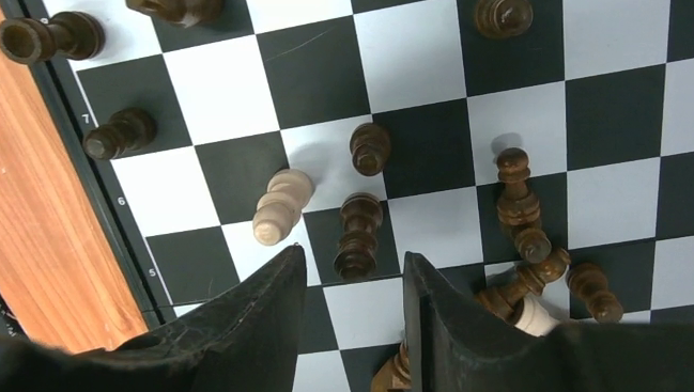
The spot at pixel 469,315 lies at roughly 8.7 cm from the camera.
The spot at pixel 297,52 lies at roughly 16.7 cm from the camera.
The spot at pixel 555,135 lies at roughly 17.0 cm from the camera.
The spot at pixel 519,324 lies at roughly 18.2 cm from the camera.
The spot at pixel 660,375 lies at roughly 3.0 cm from the camera.
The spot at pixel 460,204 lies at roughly 18.4 cm from the camera.
